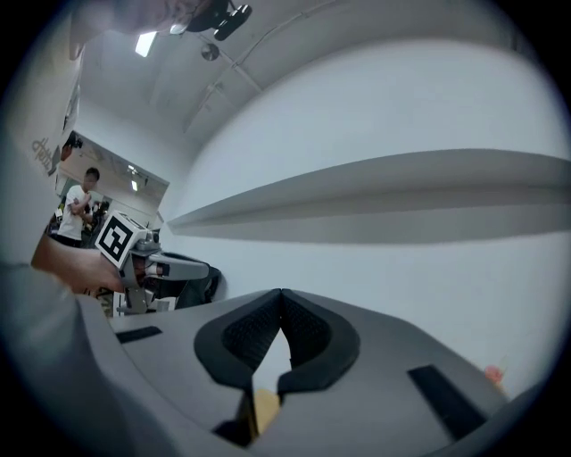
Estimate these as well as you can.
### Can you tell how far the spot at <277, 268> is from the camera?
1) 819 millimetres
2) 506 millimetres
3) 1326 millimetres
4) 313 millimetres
2)

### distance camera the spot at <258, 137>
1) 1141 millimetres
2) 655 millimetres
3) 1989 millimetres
2)

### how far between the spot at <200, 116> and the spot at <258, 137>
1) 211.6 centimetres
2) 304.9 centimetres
1)

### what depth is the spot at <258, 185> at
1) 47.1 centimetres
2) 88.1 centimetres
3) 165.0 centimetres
1)

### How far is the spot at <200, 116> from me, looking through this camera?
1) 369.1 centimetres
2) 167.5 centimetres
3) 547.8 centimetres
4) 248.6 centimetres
2)

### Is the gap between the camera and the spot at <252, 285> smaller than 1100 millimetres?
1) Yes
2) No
1)

